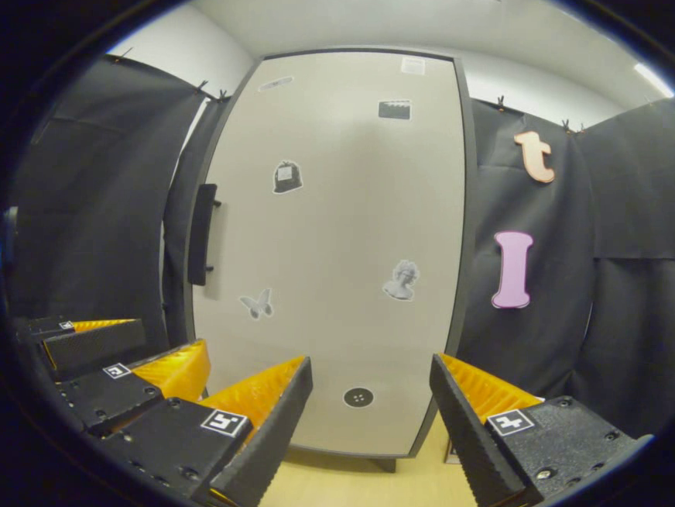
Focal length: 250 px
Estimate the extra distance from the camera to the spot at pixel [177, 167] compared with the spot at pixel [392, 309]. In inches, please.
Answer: The spot at pixel [177, 167] is farther by 21.1 inches.
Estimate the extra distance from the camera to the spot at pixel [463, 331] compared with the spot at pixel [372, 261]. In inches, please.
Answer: The spot at pixel [463, 331] is farther by 19.6 inches.
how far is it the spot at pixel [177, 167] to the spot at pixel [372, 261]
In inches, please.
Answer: Roughly 38.6 inches.
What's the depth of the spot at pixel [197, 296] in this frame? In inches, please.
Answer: The depth is 12.5 inches.
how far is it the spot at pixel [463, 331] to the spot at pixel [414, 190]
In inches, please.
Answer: About 29.3 inches, straight-line.
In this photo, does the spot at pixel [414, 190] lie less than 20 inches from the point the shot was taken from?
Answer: Yes
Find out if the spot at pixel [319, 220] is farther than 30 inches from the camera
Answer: No
